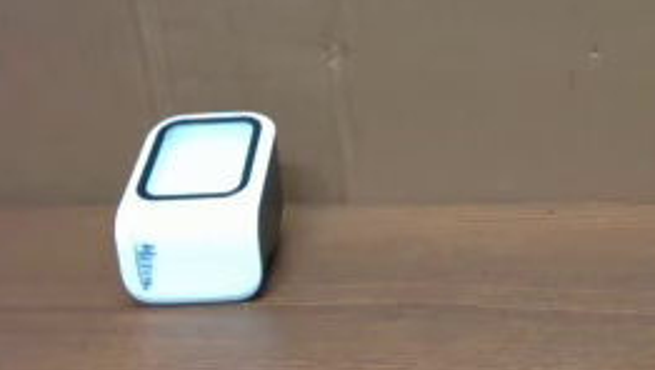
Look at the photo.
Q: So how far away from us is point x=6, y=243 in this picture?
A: 0.661 meters
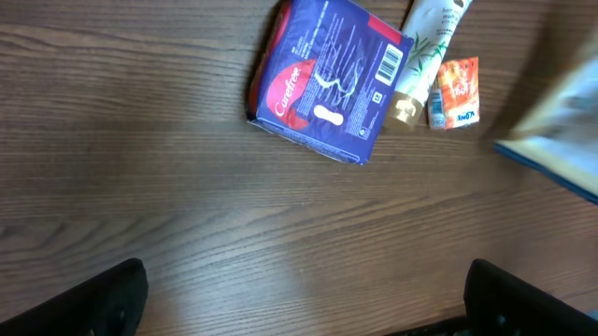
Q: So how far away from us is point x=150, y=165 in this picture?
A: 0.281 meters
